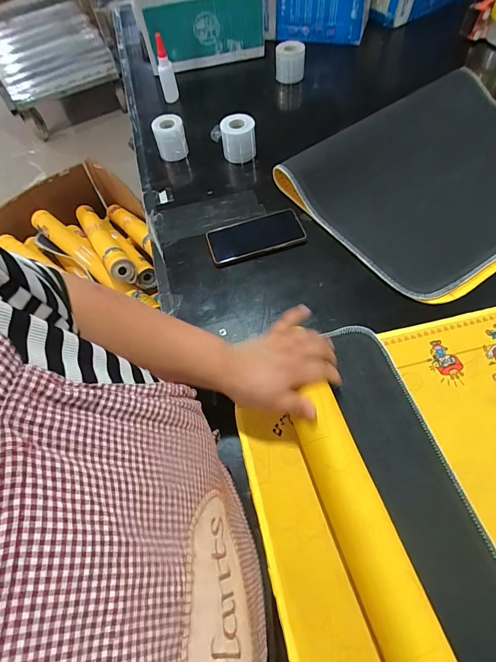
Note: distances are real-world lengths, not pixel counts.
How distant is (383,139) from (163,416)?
717mm

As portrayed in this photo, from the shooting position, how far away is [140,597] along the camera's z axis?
173 millimetres

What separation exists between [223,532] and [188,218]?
1.857 ft

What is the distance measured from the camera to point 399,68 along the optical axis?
1.01m

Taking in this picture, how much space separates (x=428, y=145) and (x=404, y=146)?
0.168 feet

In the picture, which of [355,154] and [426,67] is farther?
[426,67]

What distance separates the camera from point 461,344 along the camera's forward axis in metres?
0.51

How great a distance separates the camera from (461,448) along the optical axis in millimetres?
445

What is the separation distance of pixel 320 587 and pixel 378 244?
55.5 centimetres

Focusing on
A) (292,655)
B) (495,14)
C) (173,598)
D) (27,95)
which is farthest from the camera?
(27,95)

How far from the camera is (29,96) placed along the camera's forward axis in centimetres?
221.1

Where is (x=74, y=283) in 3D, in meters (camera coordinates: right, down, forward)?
(-0.186, -0.051, 0.393)

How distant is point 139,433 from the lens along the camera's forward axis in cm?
22.2

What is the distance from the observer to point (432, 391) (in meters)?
0.48

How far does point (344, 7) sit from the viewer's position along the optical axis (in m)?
0.87

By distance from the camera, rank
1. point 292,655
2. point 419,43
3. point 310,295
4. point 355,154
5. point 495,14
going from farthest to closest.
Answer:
point 419,43 > point 495,14 > point 355,154 > point 310,295 > point 292,655

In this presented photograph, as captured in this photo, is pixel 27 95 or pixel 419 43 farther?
pixel 27 95

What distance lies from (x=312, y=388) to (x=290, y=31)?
1.00m

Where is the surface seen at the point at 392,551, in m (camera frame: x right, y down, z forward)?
(0.140, 0.213, 0.354)

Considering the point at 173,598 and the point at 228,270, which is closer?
the point at 173,598

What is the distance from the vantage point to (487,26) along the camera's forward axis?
86.2 cm

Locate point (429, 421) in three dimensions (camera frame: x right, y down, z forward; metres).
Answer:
(0.231, 0.114, 0.464)

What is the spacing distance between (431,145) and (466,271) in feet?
1.04
